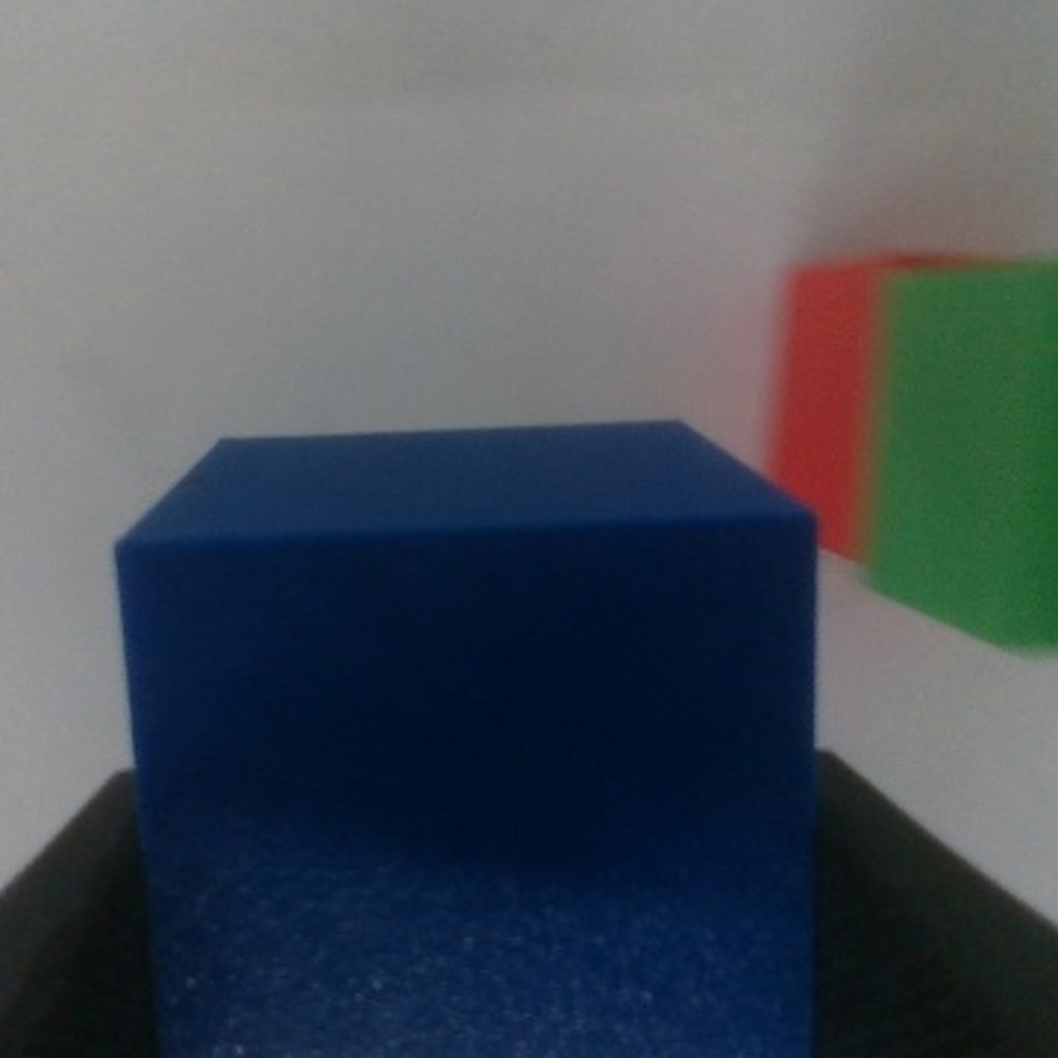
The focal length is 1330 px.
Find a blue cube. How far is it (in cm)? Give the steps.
Pixel: (471, 733)
Endpoints: (133, 740), (812, 740)
Size in the image = 812 - 133 = 679 px
Actual size ≈ 5.2 cm
Distance from the camera = focal length × actual size / size in the image = 1330 × 5.2 / 679 = 10.2 cm
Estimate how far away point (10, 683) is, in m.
0.249
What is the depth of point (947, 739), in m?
0.266
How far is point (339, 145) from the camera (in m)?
0.243
